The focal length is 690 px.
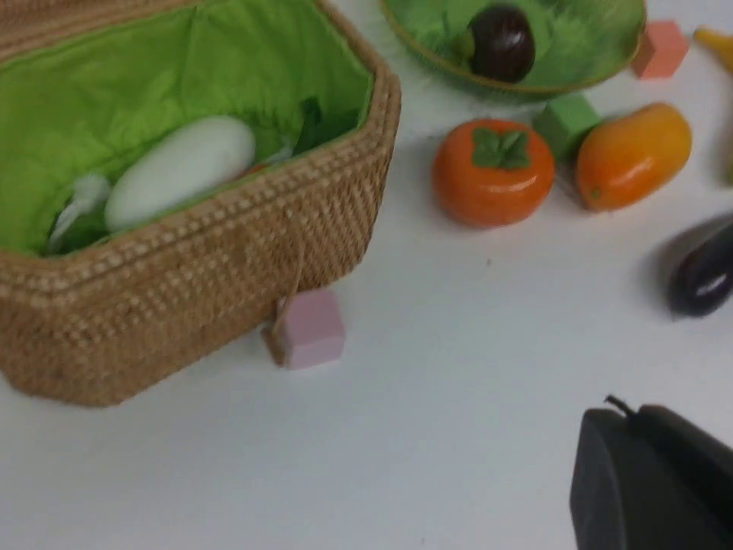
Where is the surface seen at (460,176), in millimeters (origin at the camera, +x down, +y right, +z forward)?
(-68, 65, 480)

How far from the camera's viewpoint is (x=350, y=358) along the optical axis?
45.6 centimetres

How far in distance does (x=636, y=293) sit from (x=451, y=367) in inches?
6.39

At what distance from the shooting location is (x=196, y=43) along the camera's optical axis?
45.6 cm

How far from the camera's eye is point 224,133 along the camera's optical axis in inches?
18.14

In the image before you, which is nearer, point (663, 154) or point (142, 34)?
point (142, 34)

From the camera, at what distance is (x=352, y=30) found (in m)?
0.426

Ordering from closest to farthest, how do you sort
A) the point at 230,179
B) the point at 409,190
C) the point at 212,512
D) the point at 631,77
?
1. the point at 212,512
2. the point at 230,179
3. the point at 409,190
4. the point at 631,77

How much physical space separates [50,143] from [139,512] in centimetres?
23.1

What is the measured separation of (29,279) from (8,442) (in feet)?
0.431

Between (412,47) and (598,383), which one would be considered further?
(412,47)

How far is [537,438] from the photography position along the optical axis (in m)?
0.442

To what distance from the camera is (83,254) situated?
0.325 meters

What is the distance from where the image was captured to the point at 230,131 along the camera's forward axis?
0.464m

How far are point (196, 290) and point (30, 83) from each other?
0.158m

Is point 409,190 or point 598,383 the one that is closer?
point 598,383

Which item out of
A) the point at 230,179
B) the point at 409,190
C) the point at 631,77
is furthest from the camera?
the point at 631,77

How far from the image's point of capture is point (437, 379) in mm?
456

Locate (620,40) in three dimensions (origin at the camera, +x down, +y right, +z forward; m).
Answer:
(-0.211, 0.229, 0.632)

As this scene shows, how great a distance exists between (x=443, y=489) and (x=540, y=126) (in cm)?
31.1

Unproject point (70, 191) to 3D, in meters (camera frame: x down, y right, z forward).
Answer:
(-0.054, -0.192, 0.449)

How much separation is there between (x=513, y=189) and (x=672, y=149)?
14.1 cm

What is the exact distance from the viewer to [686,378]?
48.3 cm
